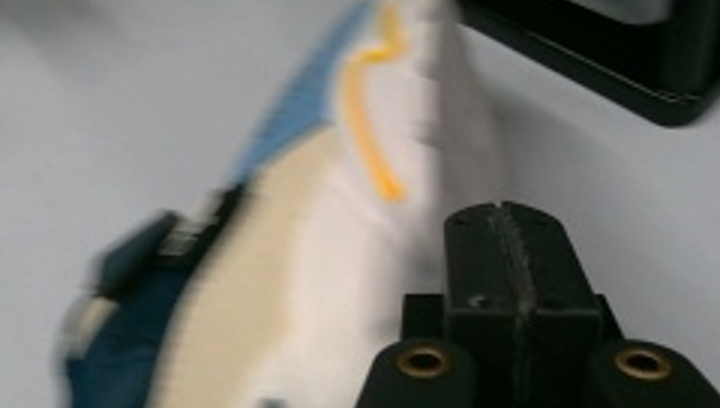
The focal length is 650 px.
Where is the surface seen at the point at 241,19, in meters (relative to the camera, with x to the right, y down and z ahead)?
(-0.059, -0.093, 0.337)

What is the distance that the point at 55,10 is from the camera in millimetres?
388

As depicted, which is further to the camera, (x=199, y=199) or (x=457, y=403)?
(x=199, y=199)

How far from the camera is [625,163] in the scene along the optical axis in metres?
0.226

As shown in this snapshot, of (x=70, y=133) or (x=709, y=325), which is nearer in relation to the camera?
(x=709, y=325)

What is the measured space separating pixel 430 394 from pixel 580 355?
0.021 meters

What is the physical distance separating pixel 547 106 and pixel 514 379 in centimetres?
19.4

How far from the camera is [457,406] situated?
63mm

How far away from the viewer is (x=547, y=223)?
0.096 m

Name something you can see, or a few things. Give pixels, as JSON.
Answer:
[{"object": "sneaker", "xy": [292, 283]}]

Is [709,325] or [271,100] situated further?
[271,100]

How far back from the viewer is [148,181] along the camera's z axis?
27.9 cm

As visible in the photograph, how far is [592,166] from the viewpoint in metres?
0.229

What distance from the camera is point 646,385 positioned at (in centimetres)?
6.4

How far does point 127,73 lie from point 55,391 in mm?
165

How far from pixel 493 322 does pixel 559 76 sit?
20.7 centimetres

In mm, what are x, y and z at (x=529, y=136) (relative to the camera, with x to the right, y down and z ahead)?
(65, -26, 244)

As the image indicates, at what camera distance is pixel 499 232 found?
0.094m
